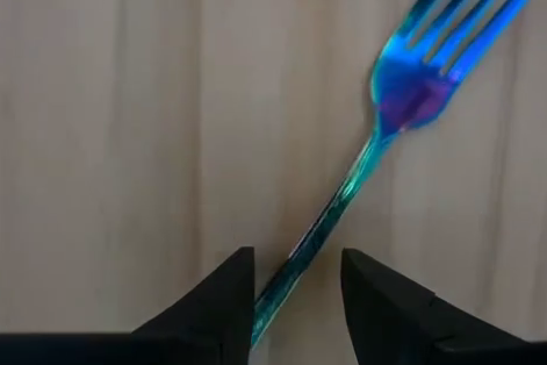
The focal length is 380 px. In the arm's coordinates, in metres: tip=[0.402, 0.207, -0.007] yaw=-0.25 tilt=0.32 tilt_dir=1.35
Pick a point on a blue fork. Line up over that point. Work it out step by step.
Blue fork: pixel (365, 165)
Where the gripper would land: (307, 267)
Error right in the image: about 0.017 m
Error up in the image: about 0.030 m
Image right, in the arm's axes = (cos(yaw), sin(yaw)) = (cos(-0.25), sin(-0.25)) = (0.969, -0.247)
Image up, in the arm's axes = (-sin(yaw), cos(yaw)) = (0.247, 0.969)
Move = error right * image right + error up * image up = 0.017 * (0.969, -0.247) + 0.030 * (0.247, 0.969) = (0.024, 0.025) m
Target = tip + move = (0.402, 0.207) + (0.024, 0.025) = (0.426, 0.232) m
Distance to move = sqrt(0.024^2 + 0.025^2) = 0.035 m
Lined up before moving (within 0.02 m)? 0.035 >= 0.02, so no
